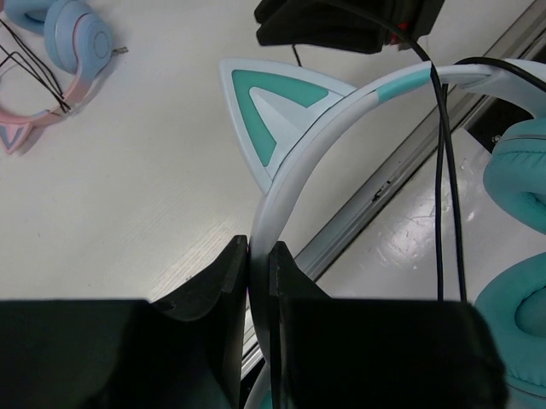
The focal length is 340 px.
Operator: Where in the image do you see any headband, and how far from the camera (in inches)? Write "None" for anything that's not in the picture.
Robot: (281, 183), 4.8 inches
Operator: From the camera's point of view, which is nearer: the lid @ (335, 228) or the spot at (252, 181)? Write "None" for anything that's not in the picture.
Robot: None
